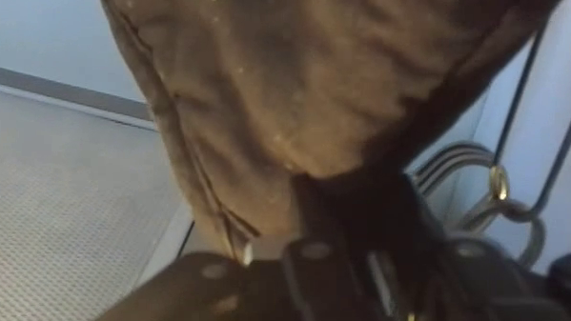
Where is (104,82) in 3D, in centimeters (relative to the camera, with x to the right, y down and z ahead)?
(-12.8, -5.5, 48.4)

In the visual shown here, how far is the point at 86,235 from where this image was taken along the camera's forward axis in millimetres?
305

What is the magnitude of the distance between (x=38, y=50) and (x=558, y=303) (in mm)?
432

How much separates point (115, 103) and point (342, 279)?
38.4cm

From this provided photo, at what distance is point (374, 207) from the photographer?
15.6 cm

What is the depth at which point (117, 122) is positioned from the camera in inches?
17.63

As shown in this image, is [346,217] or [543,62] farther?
[543,62]

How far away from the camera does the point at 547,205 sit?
1.111ft

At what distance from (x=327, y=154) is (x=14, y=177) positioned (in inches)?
9.28

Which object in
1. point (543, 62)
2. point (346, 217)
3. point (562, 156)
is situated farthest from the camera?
point (543, 62)

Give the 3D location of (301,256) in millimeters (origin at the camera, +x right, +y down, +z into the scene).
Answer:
(3, 17, 123)

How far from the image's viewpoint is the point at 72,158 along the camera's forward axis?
37.5cm

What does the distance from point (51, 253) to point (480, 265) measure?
0.207 metres

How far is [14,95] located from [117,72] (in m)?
0.073

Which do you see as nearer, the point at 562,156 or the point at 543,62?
the point at 562,156

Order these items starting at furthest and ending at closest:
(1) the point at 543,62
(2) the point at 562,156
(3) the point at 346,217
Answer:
(1) the point at 543,62, (2) the point at 562,156, (3) the point at 346,217

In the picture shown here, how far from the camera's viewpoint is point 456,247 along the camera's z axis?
13.0 cm

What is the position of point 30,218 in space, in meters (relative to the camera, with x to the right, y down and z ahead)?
(-0.114, 0.026, 0.304)

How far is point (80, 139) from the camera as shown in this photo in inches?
15.88

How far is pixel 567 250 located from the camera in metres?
0.309

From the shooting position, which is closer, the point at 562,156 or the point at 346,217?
the point at 346,217

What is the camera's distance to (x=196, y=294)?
0.361 ft

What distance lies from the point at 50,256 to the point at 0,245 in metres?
0.021
